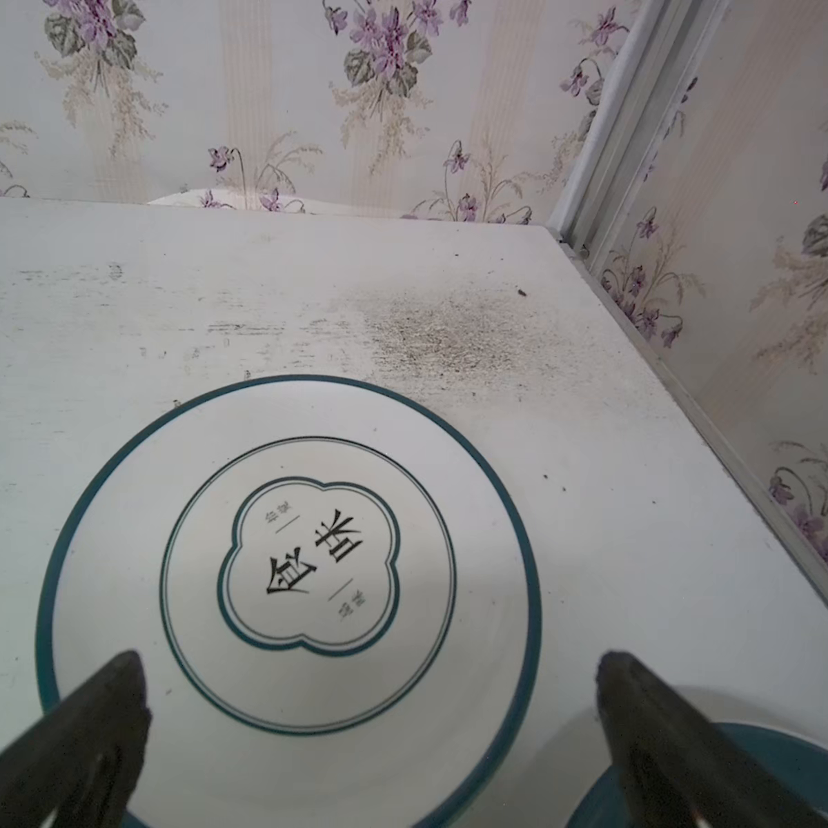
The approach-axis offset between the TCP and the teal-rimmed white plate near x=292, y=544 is 92 mm.
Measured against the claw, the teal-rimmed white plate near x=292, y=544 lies left.
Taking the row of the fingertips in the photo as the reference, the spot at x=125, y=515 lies above it.
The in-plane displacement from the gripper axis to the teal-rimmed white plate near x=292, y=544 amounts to 30 mm to the left and 50 mm down.
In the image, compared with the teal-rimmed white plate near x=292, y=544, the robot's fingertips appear lower.
